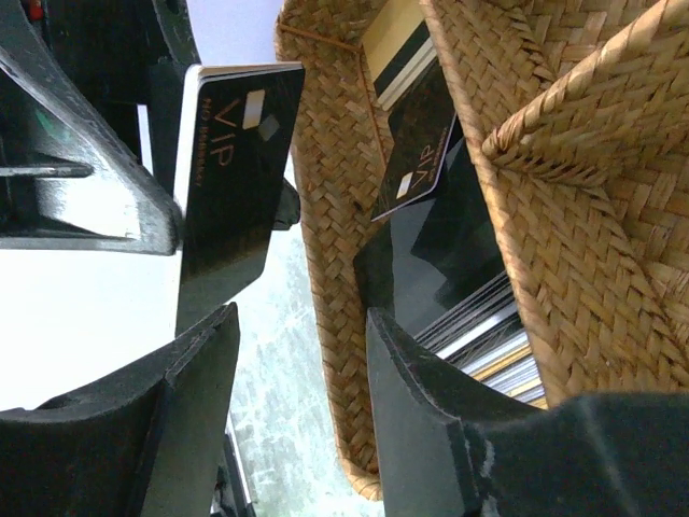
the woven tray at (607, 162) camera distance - 0.148 metres
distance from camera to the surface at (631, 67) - 0.107 metres
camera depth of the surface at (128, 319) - 0.597 metres
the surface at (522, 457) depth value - 0.040 metres
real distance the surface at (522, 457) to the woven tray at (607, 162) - 0.135 metres
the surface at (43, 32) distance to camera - 0.165 metres
